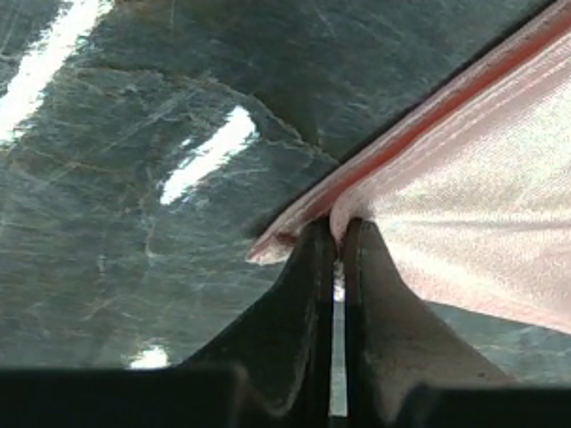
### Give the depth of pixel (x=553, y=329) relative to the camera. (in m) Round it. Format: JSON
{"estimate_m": 0.22}

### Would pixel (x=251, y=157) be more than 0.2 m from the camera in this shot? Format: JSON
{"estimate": false}

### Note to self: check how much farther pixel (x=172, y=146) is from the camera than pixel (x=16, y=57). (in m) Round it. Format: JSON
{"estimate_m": 0.02}

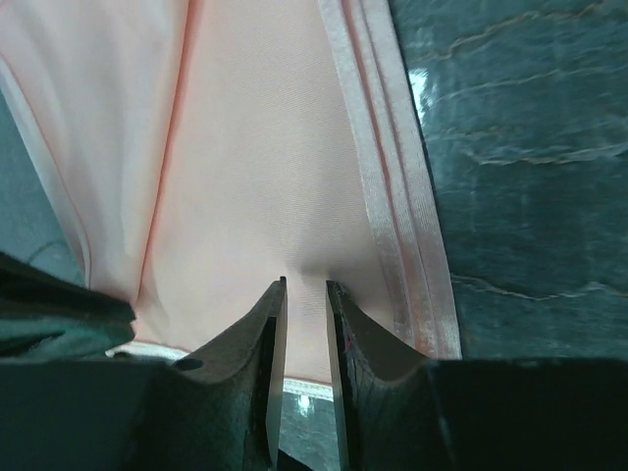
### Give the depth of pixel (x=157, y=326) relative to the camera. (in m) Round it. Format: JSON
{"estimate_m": 0.25}

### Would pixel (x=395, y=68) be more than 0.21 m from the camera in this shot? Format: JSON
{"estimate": false}

